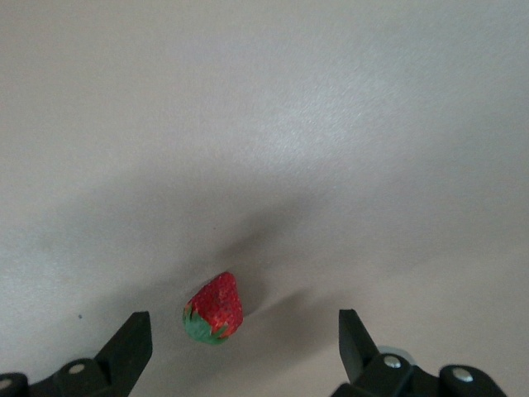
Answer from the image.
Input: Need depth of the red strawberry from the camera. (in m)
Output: 0.168 metres.
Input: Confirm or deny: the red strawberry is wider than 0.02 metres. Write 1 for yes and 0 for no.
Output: 1
